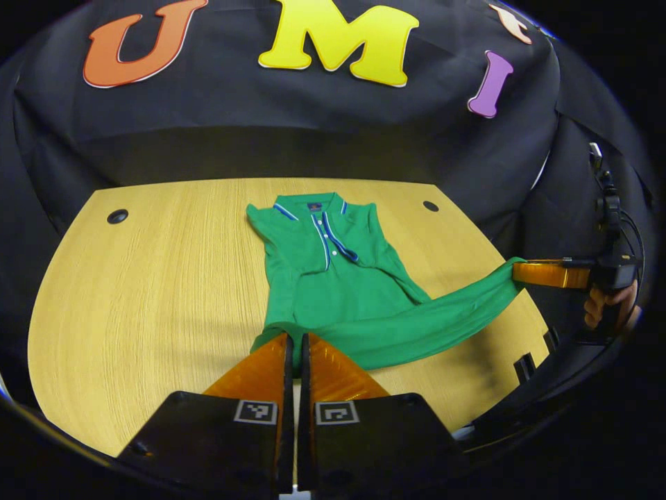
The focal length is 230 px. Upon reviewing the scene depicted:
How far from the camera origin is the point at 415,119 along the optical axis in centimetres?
45.4

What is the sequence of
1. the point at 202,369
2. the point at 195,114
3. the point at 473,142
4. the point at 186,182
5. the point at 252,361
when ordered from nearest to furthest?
the point at 252,361, the point at 202,369, the point at 195,114, the point at 186,182, the point at 473,142

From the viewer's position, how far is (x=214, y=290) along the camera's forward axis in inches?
10.54

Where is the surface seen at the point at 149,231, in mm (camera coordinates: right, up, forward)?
(-319, 39, 293)

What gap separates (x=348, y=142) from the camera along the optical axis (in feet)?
1.536

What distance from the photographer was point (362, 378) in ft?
0.285

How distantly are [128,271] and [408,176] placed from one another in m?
0.725

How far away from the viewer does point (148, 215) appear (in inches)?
12.29

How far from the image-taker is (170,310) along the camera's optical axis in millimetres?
228

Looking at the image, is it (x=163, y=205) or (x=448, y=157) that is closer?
(x=163, y=205)

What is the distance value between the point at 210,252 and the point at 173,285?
0.084 metres

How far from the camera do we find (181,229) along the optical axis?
12.47 inches

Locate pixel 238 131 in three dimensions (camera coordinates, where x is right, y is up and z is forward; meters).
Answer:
(-0.179, 0.273, 0.359)

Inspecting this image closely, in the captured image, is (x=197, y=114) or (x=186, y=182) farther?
(x=186, y=182)

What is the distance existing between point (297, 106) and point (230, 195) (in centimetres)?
25.2

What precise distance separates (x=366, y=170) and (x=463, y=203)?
18.33 inches

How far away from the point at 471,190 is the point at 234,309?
0.854 m

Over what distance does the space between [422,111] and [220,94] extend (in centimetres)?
47.1

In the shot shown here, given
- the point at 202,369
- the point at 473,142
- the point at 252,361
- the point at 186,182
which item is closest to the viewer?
the point at 252,361

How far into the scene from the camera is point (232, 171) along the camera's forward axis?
42.8cm

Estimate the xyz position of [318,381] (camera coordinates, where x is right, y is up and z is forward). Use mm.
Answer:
(-4, -66, 83)

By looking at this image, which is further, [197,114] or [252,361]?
[197,114]

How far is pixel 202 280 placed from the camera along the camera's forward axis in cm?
27.1
